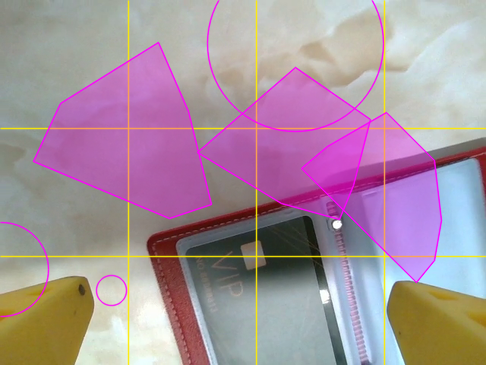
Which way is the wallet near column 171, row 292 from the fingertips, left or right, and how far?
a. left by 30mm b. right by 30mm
a

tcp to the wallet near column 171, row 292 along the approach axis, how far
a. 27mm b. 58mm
a

